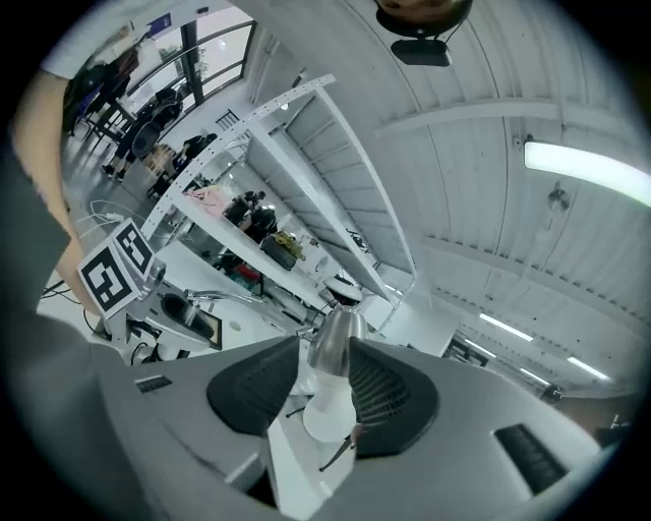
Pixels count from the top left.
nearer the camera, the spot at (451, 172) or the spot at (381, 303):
The spot at (451, 172)
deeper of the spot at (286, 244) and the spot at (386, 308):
The spot at (386, 308)
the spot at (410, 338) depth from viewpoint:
13 ft
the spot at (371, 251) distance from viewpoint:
6 ft
